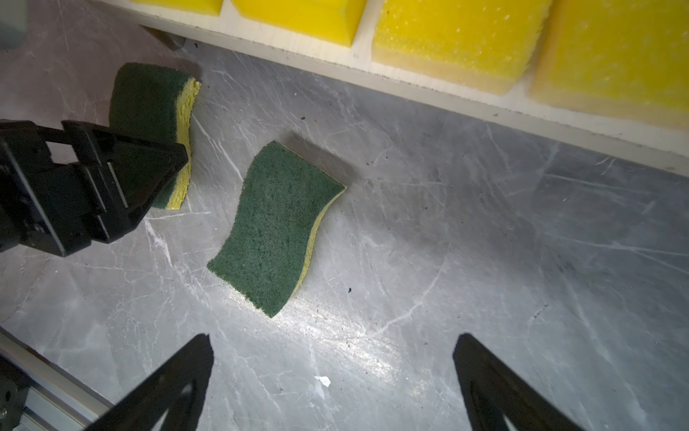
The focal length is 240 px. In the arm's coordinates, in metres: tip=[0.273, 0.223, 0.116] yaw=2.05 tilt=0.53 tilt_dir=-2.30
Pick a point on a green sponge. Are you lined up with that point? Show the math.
Green sponge: pixel (154, 92)
Spot straight below the gripper: (360, 278)
Gap right in the image ≈ -0.170 m
Gap up in the image ≈ 0.147 m
Image right, in the arm's axes = (cos(yaw), sin(yaw)) = (cos(2.05), sin(2.05)) = (-0.461, 0.887)
Image up, in the arm's axes = (-sin(yaw), cos(yaw)) = (-0.887, -0.461)
Move = gap right * image right + gap up * image up = -0.170 * (-0.461, 0.887) + 0.147 * (-0.887, -0.461) = (-0.052, -0.219) m
New position = tip + move = (0.273, 0.223) + (-0.052, -0.219) = (0.221, 0.004) m
Distance to move = sqrt((-0.052)^2 + (-0.219)^2) = 0.225 m
Lined up (within 0.02 m)? 0.225 >= 0.02, so no
